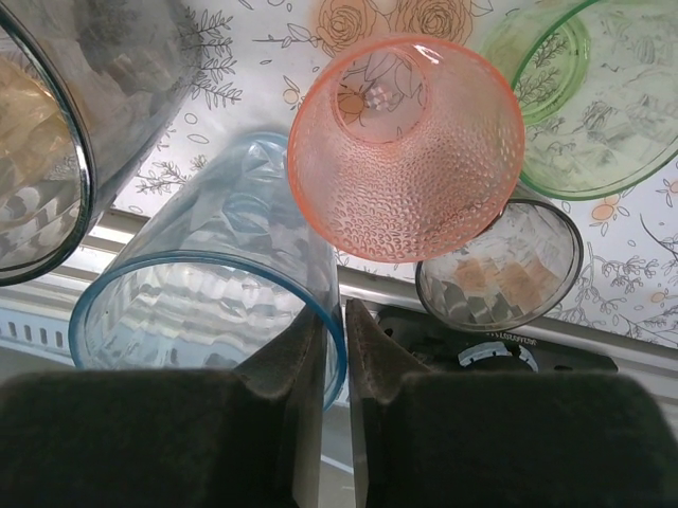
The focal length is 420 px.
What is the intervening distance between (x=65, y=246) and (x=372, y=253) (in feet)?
0.307

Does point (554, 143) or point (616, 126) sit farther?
point (554, 143)

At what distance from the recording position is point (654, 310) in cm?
30.2

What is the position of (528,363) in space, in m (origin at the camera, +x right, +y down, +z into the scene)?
(0.135, 0.080, 0.299)

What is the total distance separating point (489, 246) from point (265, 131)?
6.06 inches

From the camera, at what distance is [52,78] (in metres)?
0.082

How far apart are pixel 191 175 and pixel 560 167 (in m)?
0.192

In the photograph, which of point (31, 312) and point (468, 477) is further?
point (31, 312)

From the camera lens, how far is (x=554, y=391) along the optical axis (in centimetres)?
3.4

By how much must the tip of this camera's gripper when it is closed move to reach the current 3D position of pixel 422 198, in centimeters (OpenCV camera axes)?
(3.6, -4.2, 2.5)

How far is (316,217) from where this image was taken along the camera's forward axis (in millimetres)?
144

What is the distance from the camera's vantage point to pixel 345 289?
28.9 cm

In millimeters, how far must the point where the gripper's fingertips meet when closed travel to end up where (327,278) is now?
16

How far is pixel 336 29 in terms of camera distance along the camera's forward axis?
200mm

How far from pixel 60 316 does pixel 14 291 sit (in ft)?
0.110

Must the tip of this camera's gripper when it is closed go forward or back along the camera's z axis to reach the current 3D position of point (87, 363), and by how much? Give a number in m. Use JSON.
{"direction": "back", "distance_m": 0.019}

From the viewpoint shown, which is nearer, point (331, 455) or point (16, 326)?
point (16, 326)

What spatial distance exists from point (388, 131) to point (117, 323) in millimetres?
161

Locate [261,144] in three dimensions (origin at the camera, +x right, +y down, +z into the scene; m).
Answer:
(-0.043, -0.058, 0.225)

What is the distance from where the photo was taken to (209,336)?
16.7 cm

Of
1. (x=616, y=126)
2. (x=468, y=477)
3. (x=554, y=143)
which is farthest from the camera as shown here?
(x=554, y=143)

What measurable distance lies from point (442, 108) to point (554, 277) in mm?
97

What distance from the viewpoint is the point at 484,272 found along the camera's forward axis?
9.97 inches

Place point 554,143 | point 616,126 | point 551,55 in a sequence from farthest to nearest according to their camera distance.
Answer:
point 554,143 → point 551,55 → point 616,126

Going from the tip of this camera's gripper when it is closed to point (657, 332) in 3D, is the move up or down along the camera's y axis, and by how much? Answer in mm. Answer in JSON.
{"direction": "down", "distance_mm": 42}

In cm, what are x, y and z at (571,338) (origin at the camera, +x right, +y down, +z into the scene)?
(17.7, 6.6, 31.8)

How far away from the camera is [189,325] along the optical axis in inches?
6.53
